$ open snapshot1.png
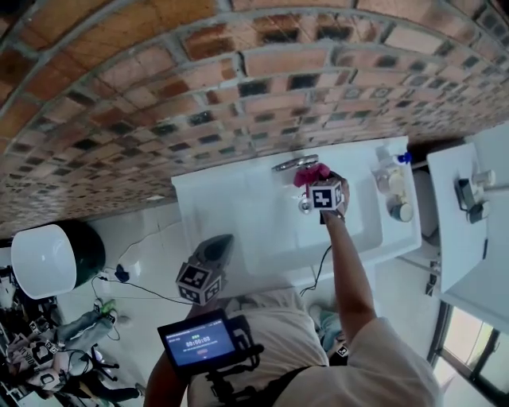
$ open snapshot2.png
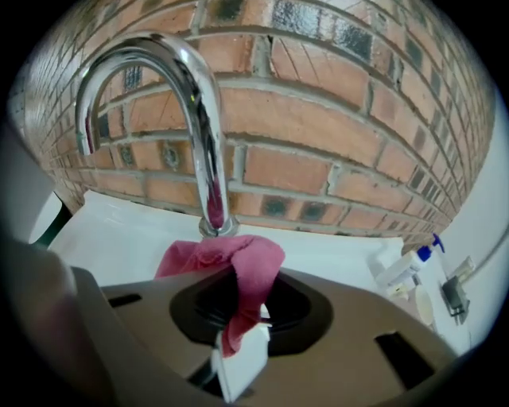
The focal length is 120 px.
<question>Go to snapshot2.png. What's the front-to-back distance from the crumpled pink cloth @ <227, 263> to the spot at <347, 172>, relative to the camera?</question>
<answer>approximately 5.0 cm</answer>
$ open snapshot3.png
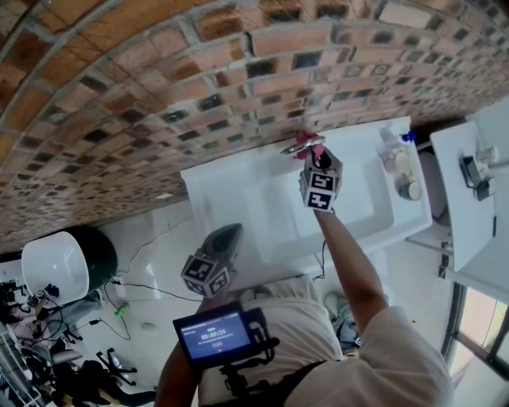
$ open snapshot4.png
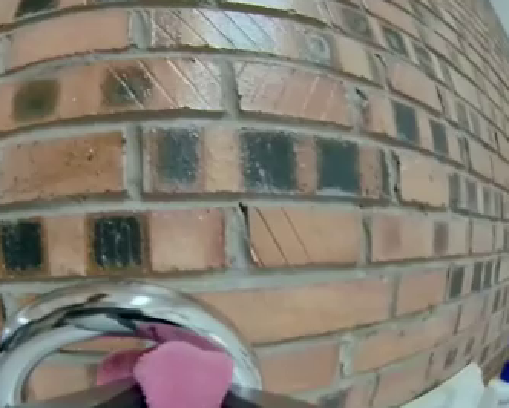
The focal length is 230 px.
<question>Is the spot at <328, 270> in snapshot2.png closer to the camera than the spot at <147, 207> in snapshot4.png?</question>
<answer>no</answer>
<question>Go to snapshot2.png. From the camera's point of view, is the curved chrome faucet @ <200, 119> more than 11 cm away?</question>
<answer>no</answer>
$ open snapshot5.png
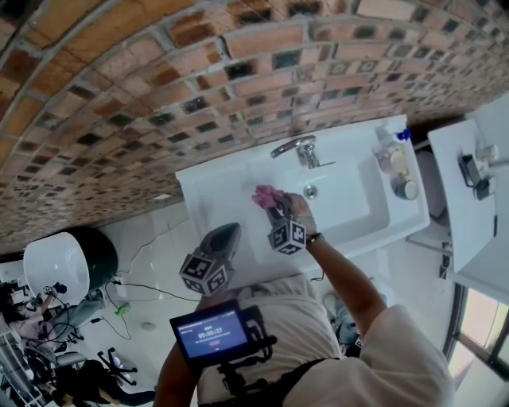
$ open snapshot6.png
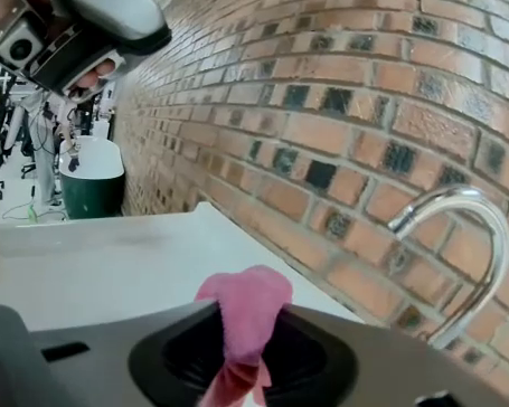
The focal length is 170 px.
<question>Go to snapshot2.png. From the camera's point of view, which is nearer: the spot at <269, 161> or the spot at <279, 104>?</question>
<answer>the spot at <279, 104></answer>
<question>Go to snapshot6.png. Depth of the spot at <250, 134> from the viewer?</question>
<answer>approximately 35.3 cm</answer>
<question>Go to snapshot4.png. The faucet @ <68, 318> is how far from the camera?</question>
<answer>approximately 5.6 cm</answer>
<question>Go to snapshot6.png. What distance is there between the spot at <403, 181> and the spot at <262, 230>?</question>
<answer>approximately 25.2 cm</answer>
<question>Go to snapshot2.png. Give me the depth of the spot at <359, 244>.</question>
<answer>approximately 22.0 cm</answer>
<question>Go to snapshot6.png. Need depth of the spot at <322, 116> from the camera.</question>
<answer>approximately 25.2 cm</answer>
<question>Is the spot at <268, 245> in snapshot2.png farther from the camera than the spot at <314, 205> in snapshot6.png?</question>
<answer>no</answer>
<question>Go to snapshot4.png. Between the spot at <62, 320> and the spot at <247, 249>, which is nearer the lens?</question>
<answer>the spot at <62, 320></answer>
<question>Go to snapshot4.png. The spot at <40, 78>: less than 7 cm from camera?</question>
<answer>no</answer>
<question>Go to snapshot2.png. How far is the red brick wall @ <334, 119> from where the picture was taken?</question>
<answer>approximately 10.4 cm</answer>
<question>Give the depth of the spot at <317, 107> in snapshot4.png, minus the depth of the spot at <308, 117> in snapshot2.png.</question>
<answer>10.9 cm</answer>
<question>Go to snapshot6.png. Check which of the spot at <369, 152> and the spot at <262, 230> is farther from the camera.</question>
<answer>the spot at <262, 230></answer>
